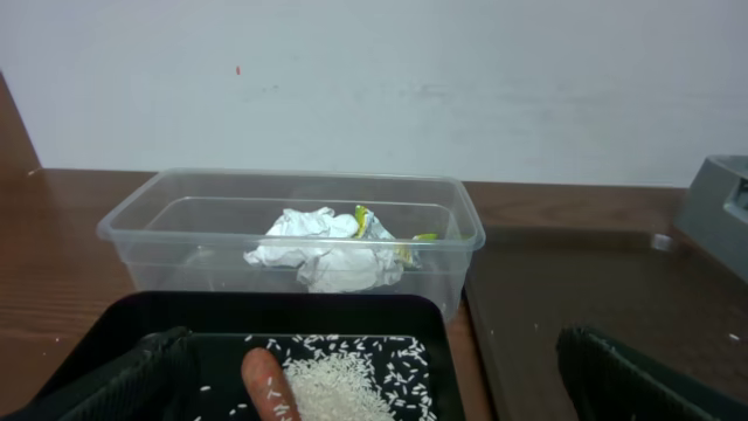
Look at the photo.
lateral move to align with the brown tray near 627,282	right: 27.5 cm
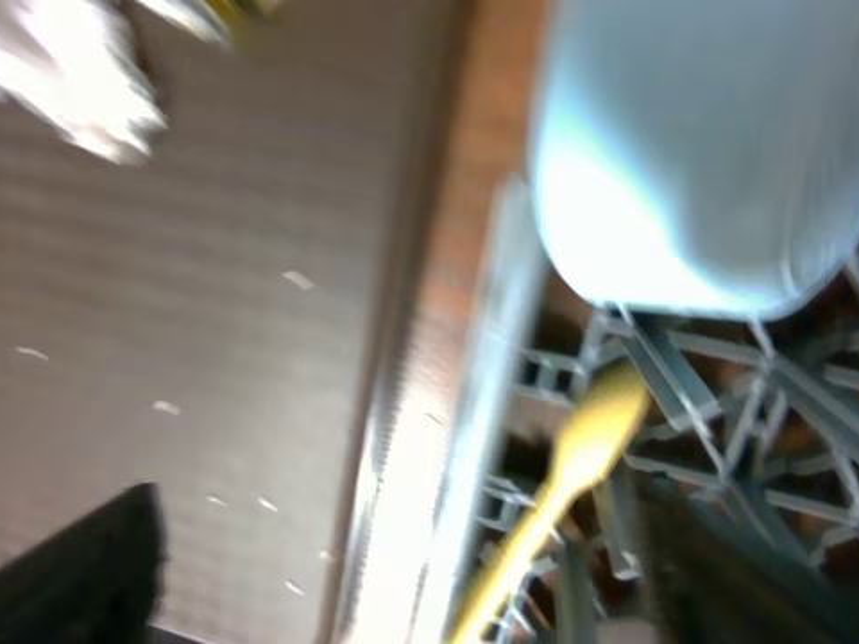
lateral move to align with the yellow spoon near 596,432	right: 7.9 cm
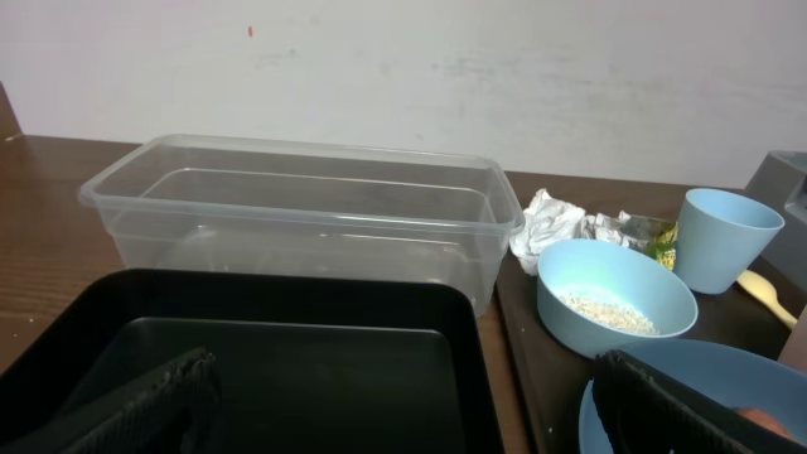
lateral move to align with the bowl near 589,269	right: 16.7 cm
